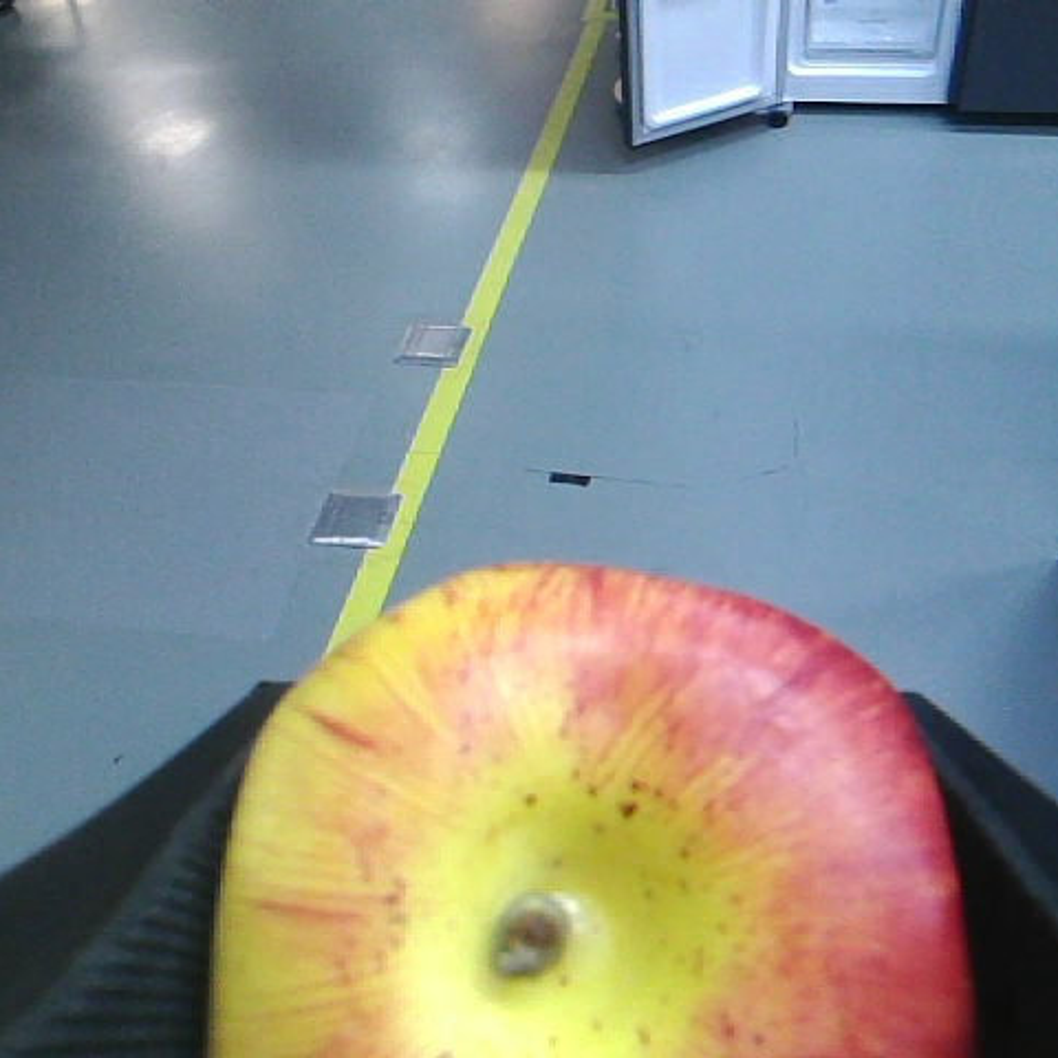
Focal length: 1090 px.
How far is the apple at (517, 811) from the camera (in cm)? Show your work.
Physical size ≈ 6.0 cm
Opposite edges: (234, 811), (944, 811)
Size in the image = 944 − 234 = 710 px
Distance from the camera = focal length × physical size / size in the image = 1090 × 6.0 / 710 = 9.2 cm
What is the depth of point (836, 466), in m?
1.718
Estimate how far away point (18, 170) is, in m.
2.646
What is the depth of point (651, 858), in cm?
9.0
